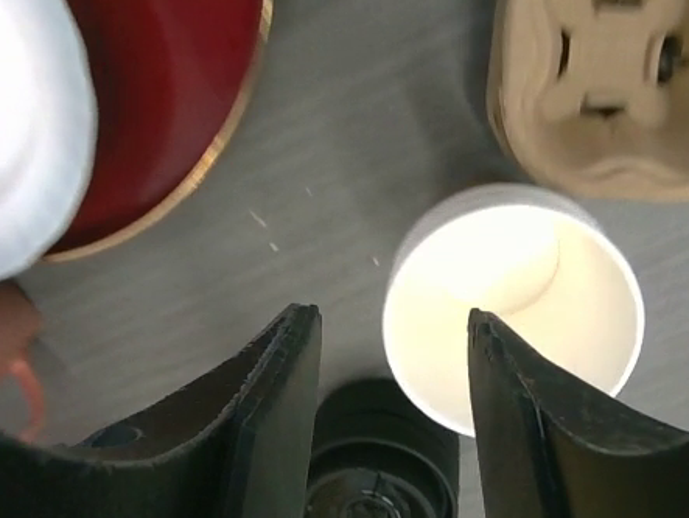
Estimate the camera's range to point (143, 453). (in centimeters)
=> 6.4 centimeters
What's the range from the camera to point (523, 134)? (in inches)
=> 8.8 inches
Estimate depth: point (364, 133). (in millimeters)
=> 310 millimeters
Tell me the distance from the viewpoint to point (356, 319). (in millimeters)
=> 343 millimeters
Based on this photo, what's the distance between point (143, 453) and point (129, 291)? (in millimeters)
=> 315 millimeters
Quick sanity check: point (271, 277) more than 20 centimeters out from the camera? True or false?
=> true
